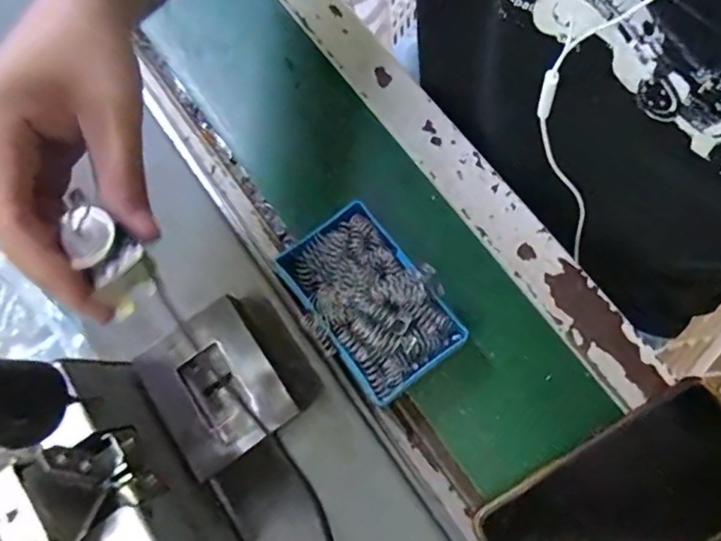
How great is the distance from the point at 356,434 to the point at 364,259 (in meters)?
0.106

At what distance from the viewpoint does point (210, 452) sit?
0.309m

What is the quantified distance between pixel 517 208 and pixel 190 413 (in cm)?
24.4

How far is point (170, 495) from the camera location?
278 millimetres

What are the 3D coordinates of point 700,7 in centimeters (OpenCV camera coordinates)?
(13.6, -10.5, 21.2)

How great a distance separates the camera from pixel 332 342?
1.107 feet

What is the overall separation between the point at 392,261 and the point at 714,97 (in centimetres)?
18.8

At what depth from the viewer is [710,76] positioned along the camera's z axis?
0.229 meters

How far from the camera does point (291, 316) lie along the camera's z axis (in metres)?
0.345

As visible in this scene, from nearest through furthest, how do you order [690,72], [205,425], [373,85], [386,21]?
1. [690,72]
2. [205,425]
3. [373,85]
4. [386,21]

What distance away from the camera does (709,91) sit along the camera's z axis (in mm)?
235

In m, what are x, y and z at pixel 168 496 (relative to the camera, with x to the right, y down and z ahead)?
(-0.092, 0.109, 0.276)

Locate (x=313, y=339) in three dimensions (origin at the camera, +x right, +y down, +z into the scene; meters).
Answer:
(-0.028, 0.042, 0.341)

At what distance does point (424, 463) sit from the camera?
0.345m

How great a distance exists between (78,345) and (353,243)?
0.166 metres

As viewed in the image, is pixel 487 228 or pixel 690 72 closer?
pixel 690 72

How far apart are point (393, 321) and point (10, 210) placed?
8.04 inches

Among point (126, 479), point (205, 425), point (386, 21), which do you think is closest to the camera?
point (126, 479)

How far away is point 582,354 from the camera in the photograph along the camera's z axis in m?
0.351

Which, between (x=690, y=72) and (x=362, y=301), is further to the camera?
(x=362, y=301)

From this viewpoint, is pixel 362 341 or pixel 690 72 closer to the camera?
pixel 690 72

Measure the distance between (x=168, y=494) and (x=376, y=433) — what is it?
124 mm

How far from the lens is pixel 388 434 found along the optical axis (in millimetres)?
346
